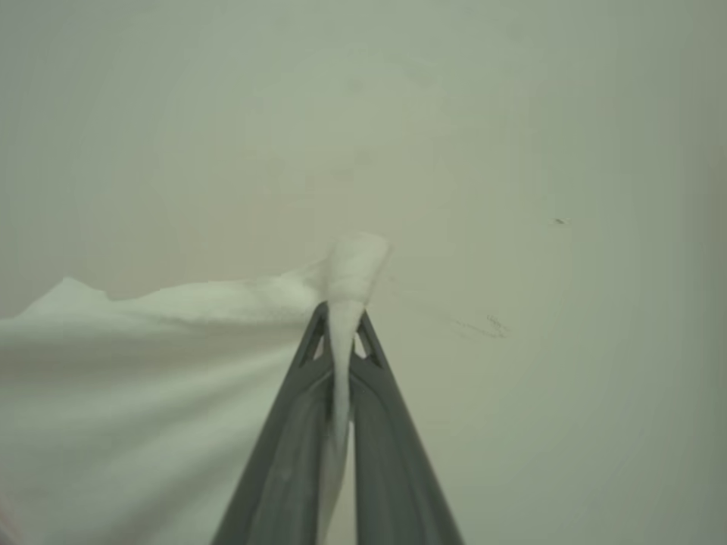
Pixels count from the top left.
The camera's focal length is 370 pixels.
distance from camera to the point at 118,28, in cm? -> Roughly 37.4 cm
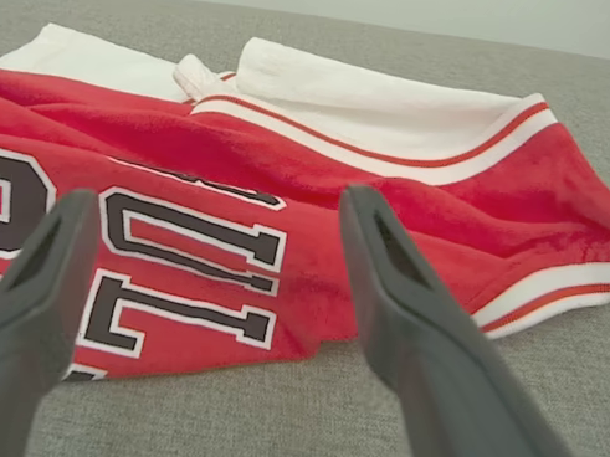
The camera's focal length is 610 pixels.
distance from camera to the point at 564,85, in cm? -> Roughly 42.9 cm
